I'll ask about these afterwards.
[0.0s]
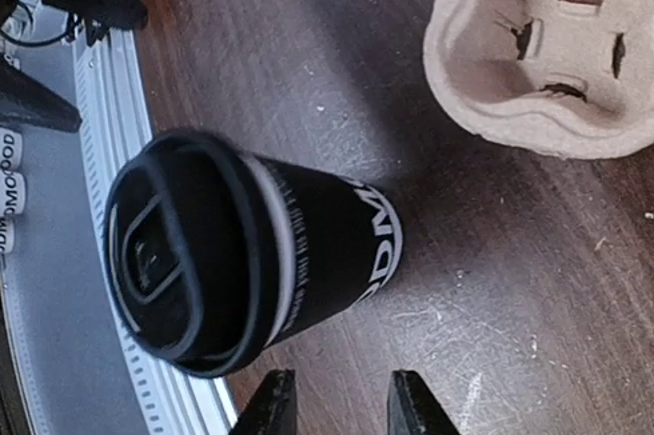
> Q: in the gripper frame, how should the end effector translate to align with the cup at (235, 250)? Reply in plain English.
0.030 metres left and 0.010 metres up in the gripper's own frame.
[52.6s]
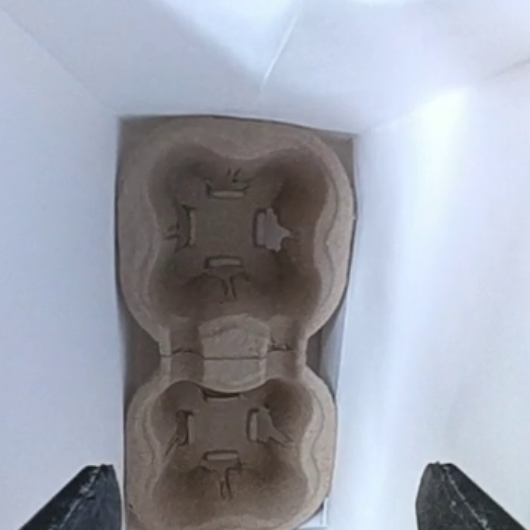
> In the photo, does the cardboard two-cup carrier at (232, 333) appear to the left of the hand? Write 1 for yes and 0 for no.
1
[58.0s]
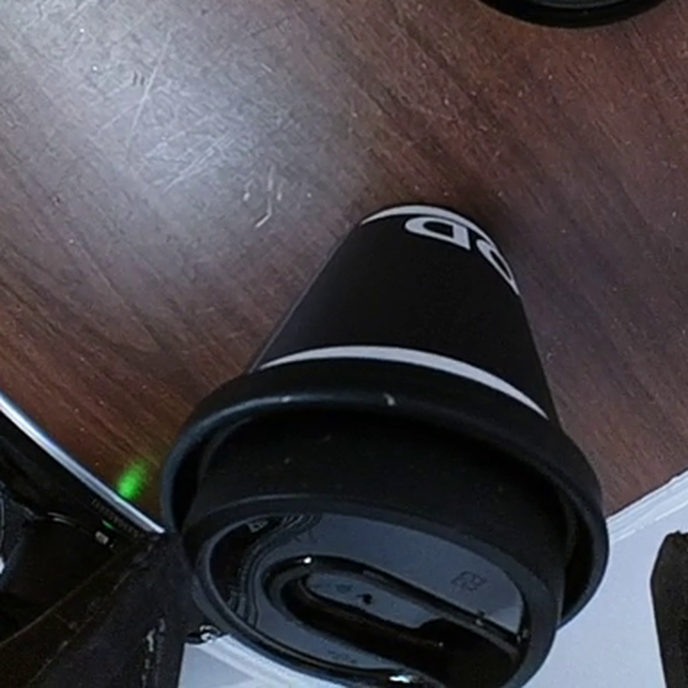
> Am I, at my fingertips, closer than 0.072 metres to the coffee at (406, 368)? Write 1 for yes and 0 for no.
1
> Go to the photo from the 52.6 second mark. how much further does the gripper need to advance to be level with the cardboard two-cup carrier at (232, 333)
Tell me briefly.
Around 0.131 metres to go.
